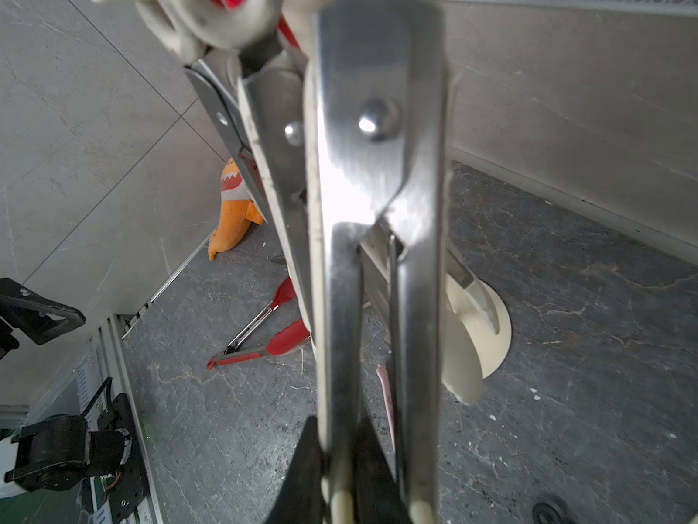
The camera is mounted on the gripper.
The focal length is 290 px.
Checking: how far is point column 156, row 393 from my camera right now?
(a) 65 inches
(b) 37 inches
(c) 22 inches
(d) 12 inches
c
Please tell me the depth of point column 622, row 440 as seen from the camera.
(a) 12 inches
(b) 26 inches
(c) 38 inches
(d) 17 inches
a
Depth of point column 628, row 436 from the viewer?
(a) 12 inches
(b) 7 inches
a
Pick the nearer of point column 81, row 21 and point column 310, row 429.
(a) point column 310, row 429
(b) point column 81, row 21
a
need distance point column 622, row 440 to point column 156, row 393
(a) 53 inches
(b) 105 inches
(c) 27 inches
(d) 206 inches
c
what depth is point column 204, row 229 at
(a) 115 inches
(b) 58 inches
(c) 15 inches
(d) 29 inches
d
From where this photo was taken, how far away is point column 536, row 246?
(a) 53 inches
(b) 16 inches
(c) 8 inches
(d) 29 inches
b
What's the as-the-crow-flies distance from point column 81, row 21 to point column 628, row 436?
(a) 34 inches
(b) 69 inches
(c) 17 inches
a
